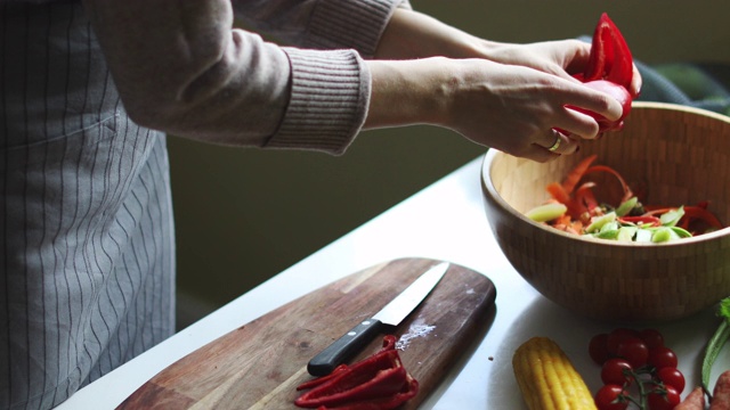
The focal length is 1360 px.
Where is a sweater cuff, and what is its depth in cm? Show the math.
Location: (324, 100)
Edges: (305, 148), (343, 50)
Apparent size = sqrt((343 - 305)^2 + (148 - 50)^2) = 105 px
Physical size: about 9.3 cm
Distance = focal length * physical size / apparent size = 1360 * 9.3 / 105 = 120.5 cm
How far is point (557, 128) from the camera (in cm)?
130.0
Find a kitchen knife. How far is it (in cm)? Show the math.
Location: (376, 322)
Edges: (310, 374), (448, 264)
Apparent size = sqrt((448 - 310)^2 + (374 - 264)^2) = 176 px
Physical size: about 17.3 cm
Distance = focal length * physical size / apparent size = 1360 * 17.3 / 176 = 133.7 cm
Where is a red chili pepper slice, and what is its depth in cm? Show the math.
Location: (609, 71)
Edges: (605, 13), (613, 130)
Apparent size = sqrt((613 - 605)^2 + (130 - 13)^2) = 117 px
Physical size: about 12.2 cm
Distance = focal length * physical size / apparent size = 1360 * 12.2 / 117 = 141.8 cm
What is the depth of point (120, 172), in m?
1.37
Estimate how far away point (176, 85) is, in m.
1.13
